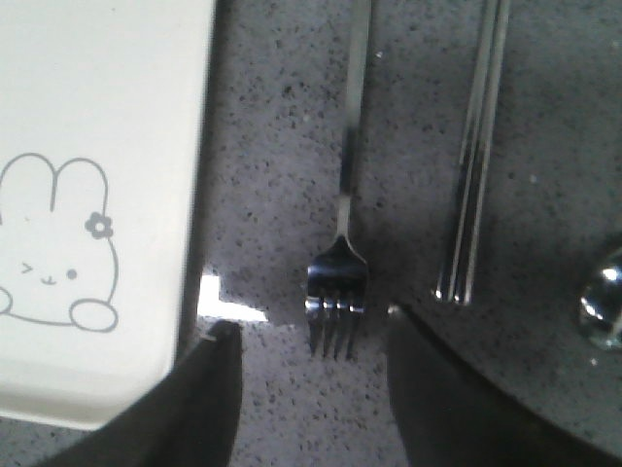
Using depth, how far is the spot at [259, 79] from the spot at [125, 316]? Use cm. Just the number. 11.5
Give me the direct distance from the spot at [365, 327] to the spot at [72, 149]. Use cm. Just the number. 14.5
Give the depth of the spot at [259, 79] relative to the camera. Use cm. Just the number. 20.2
